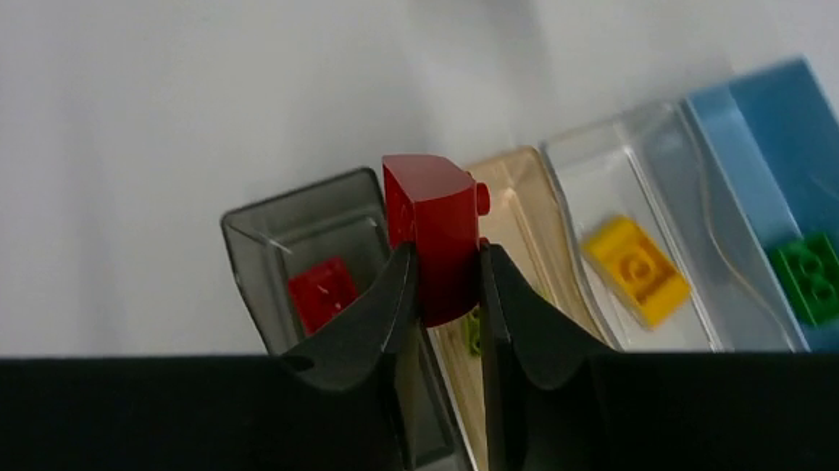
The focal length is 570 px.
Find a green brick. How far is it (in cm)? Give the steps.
Pixel: (809, 270)
Endpoints: (795, 241), (832, 318)
Size in the image = sqrt((832 - 795)^2 + (318 - 241)^2) = 85 px
True size: about 4.6 cm
Distance = focal length * true size / size in the image = 570 * 4.6 / 85 = 30.8 cm
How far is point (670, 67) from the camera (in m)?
0.383
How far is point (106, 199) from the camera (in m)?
0.345
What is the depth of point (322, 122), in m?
0.363
